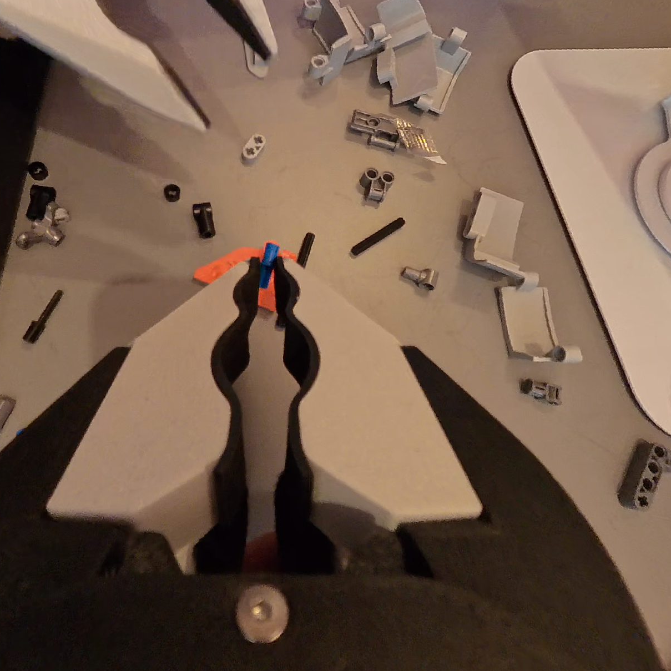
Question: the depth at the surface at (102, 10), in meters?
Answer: 0.111 meters

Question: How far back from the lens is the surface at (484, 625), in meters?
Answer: 0.054 meters

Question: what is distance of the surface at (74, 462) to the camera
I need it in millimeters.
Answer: 66 millimeters

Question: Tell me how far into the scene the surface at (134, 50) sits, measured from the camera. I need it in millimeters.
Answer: 116 millimeters

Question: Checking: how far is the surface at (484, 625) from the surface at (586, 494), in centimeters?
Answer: 18.4 centimeters

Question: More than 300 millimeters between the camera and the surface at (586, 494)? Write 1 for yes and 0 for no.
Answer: 0

